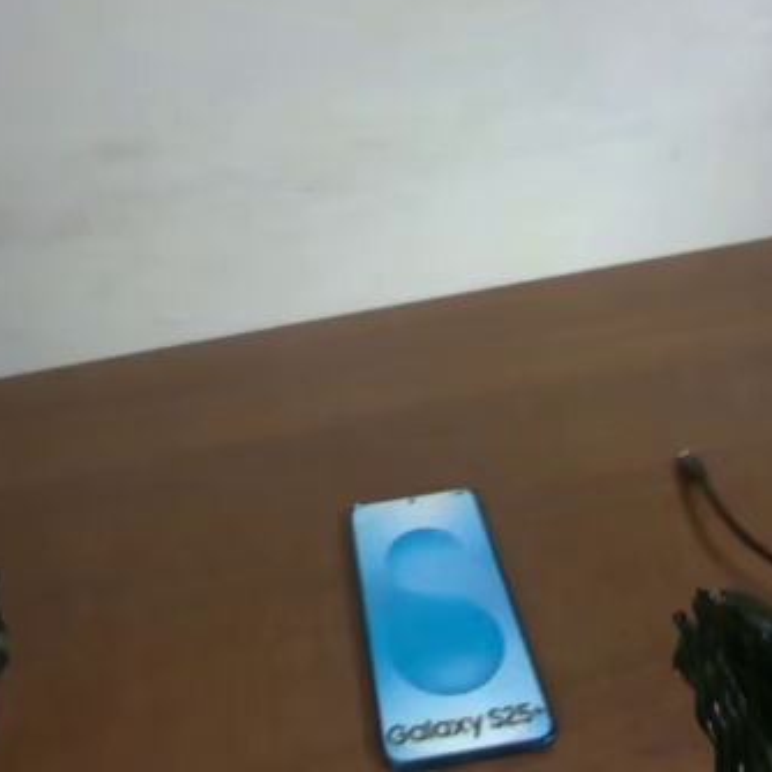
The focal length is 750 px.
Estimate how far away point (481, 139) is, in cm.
60.6
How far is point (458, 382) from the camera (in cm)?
55.6
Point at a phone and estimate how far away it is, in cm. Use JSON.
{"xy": [461, 694], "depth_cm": 33.7}
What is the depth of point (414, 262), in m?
0.651
